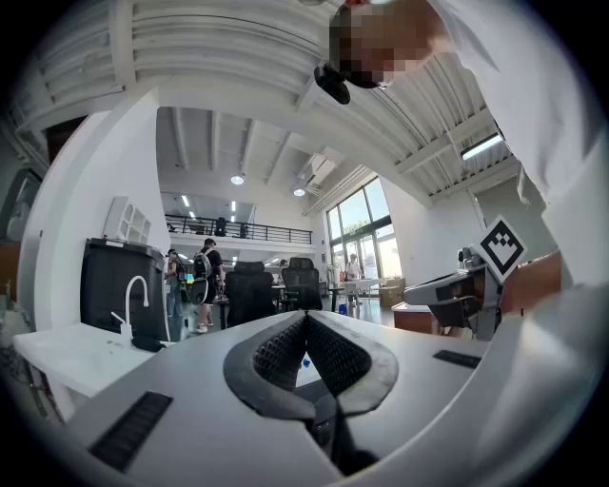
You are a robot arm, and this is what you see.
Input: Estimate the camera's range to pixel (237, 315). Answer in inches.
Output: 49.0 in
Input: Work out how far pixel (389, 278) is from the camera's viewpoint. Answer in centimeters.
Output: 402.1 cm
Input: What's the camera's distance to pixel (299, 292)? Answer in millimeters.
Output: 1719 mm
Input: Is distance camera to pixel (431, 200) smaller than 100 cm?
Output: no
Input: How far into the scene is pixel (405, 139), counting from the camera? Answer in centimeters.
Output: 158.2 cm
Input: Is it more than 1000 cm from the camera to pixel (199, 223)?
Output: no
